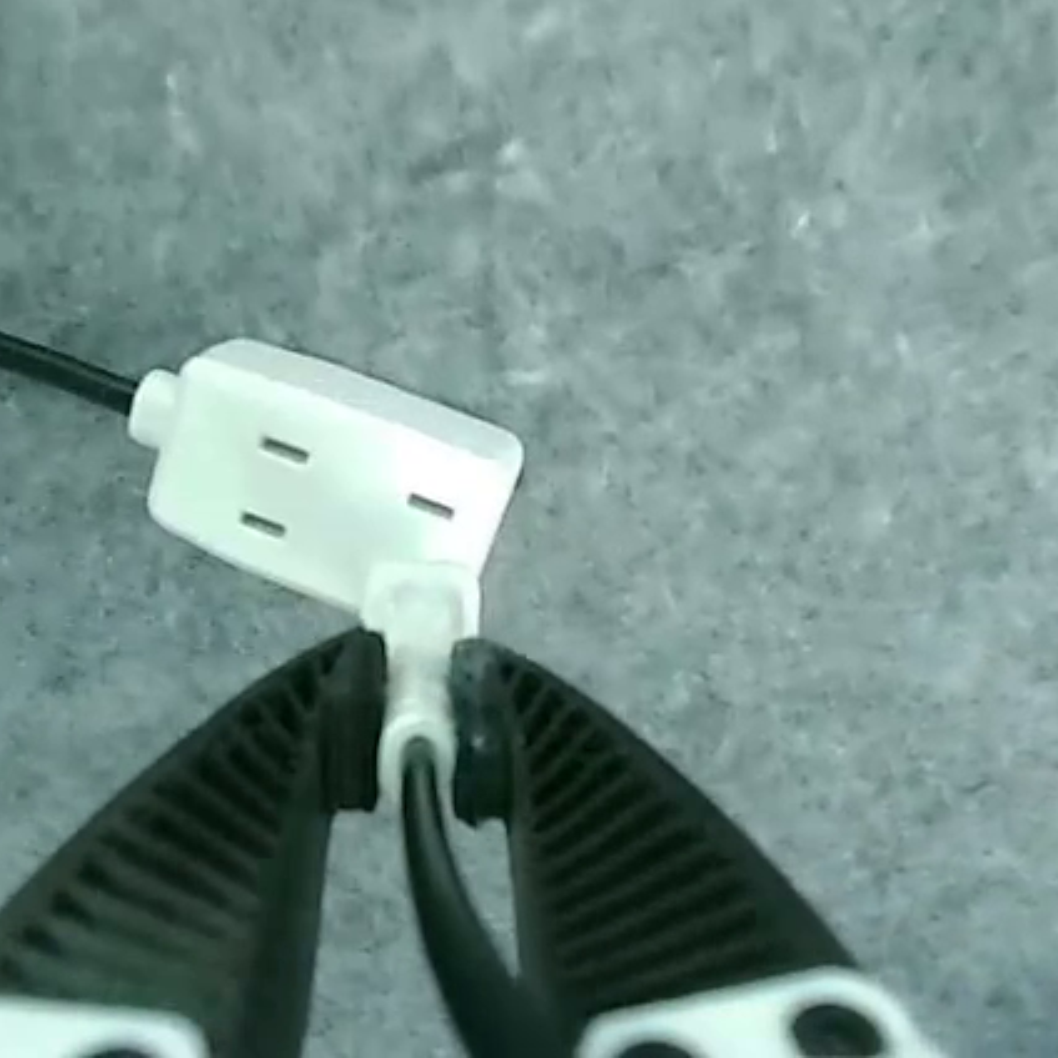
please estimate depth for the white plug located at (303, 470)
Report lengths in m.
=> 0.155 m.
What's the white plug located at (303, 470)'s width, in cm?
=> Roughly 3.2 cm.
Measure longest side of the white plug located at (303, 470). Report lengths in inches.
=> I make the white plug located at (303, 470) about 2.2 in.
